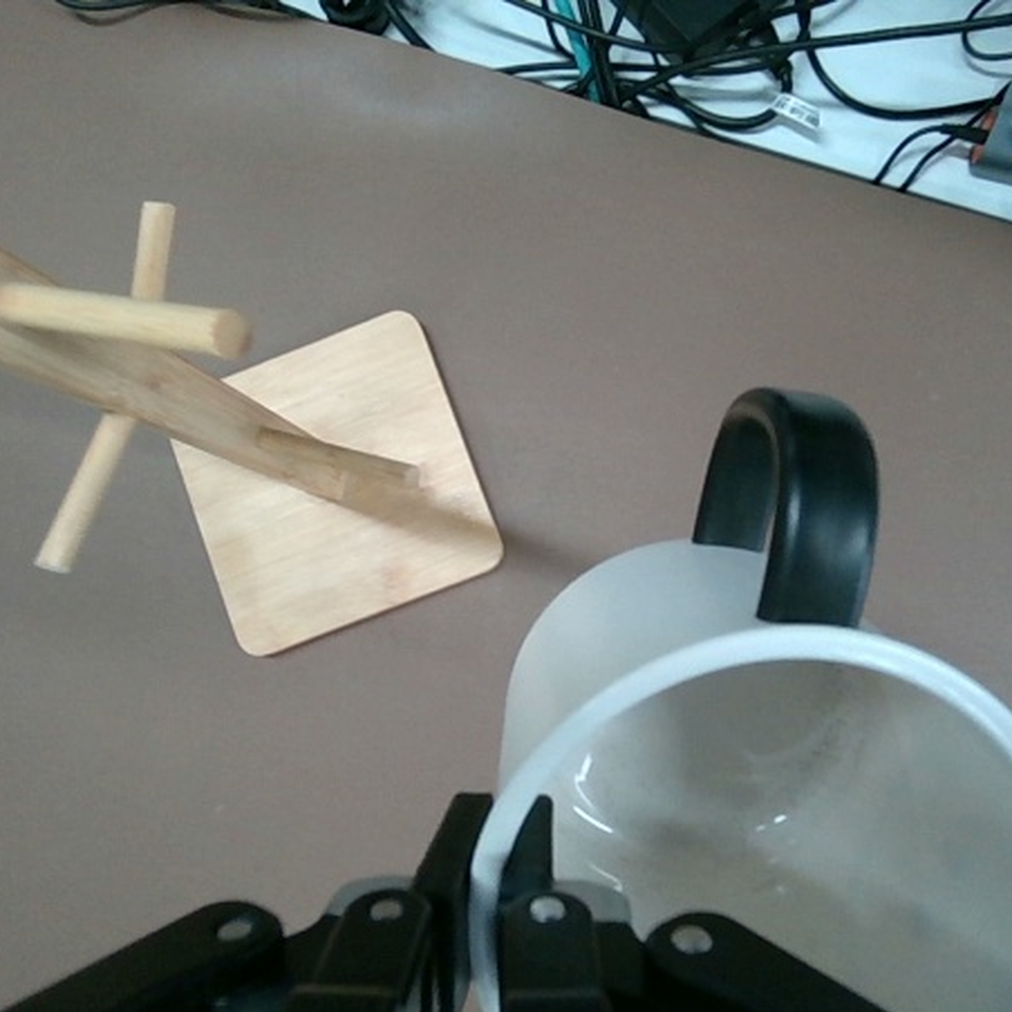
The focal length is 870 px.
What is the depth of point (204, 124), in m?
0.52
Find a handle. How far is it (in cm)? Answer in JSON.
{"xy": [791, 500], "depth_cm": 12.5}
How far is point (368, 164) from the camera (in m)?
0.52
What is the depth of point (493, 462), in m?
0.50
